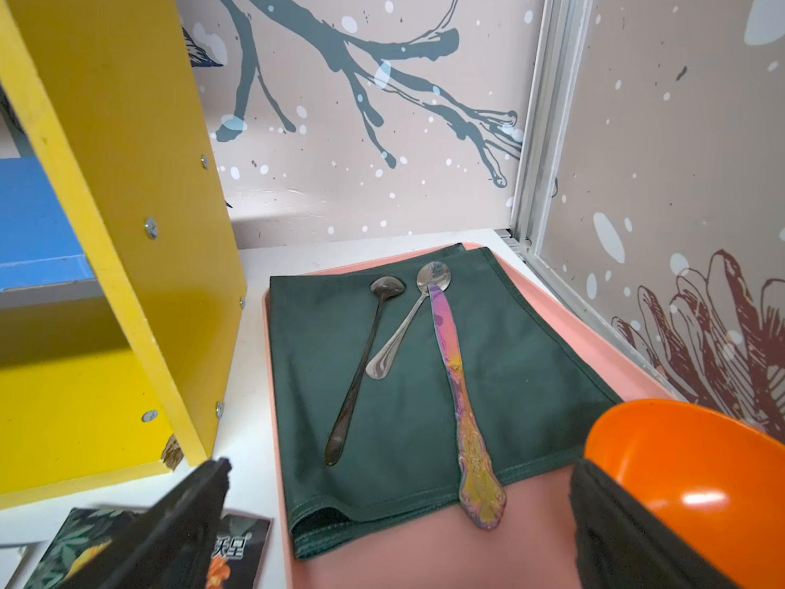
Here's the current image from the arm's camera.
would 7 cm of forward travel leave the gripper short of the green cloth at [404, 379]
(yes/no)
yes

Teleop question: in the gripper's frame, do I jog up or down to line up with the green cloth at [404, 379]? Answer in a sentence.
To aim directly at the green cloth at [404, 379], the end effector must shift, in its own frame, down.

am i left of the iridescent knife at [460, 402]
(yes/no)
yes

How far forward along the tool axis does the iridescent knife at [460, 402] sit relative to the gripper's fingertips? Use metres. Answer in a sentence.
Only counting the approach direction, the iridescent knife at [460, 402] is forward of the fingertip plane by 0.125 m.

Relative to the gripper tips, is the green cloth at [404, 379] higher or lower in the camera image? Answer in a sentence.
In the camera image, the green cloth at [404, 379] appears higher than the gripper tips.

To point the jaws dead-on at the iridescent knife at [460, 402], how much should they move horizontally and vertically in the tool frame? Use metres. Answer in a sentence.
The in-plane displacement from the gripper axis to the iridescent knife at [460, 402] amounts to 0.046 m right and 0.099 m down.

